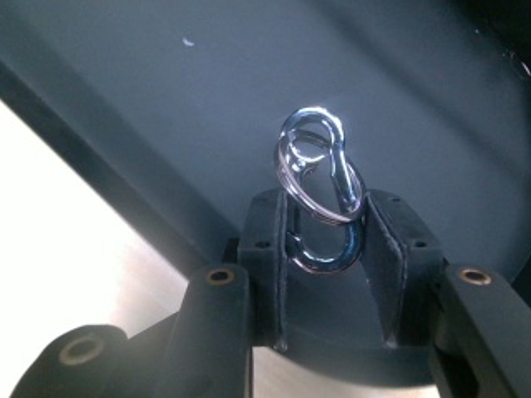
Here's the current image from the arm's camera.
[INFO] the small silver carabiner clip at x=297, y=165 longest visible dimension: 55 mm.
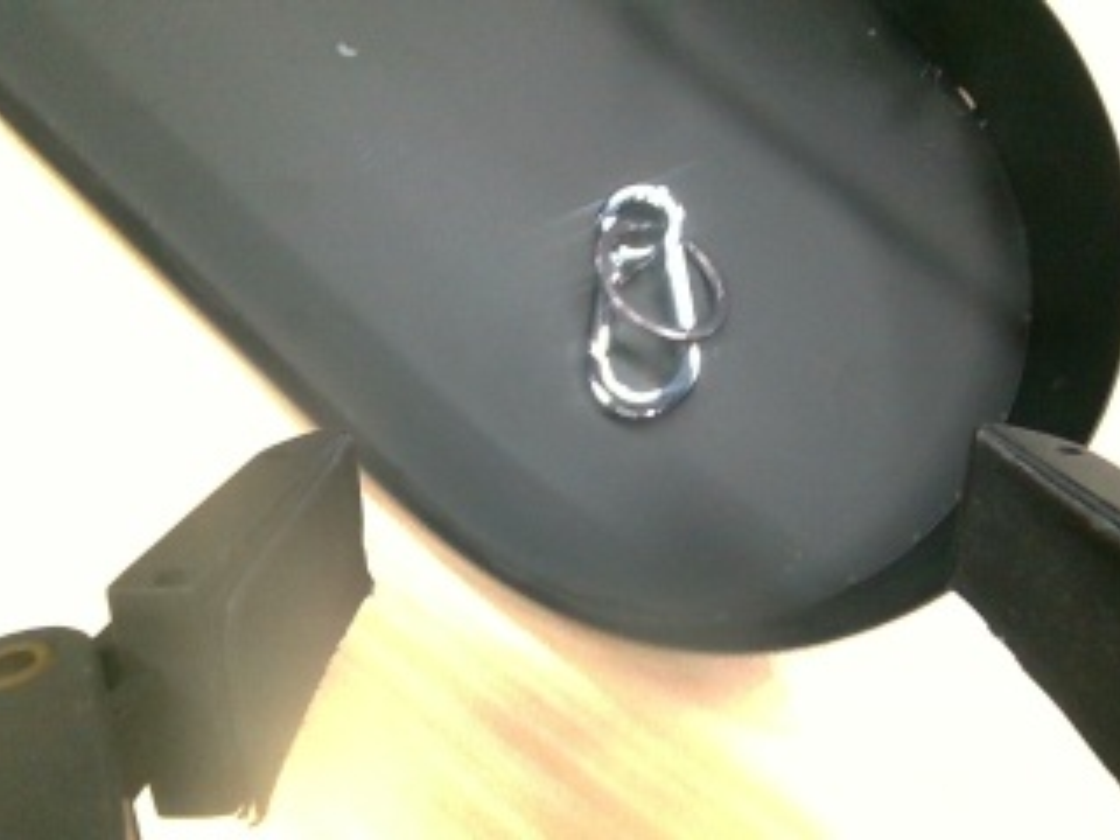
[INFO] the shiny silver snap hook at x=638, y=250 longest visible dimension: 50 mm.
